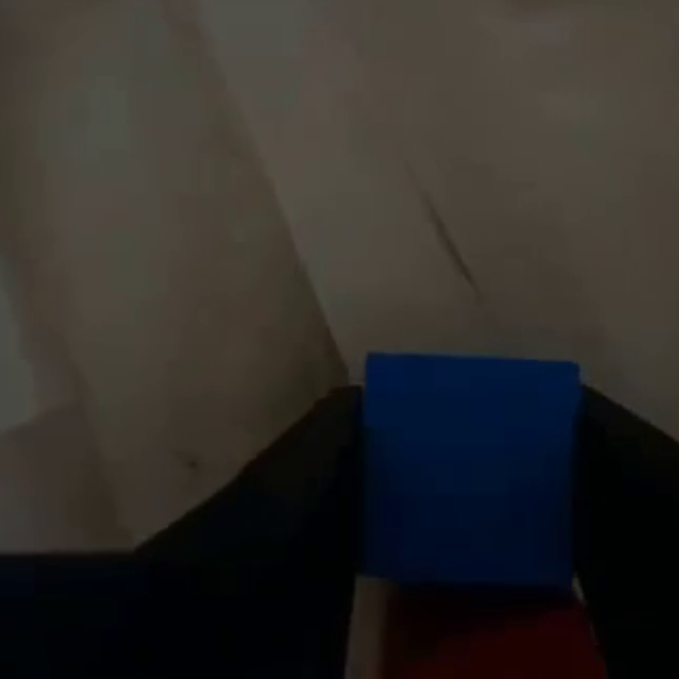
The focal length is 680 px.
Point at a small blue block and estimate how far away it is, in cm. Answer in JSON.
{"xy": [467, 417], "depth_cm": 9.3}
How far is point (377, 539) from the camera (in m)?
0.092
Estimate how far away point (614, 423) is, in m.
0.089
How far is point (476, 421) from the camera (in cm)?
9.3
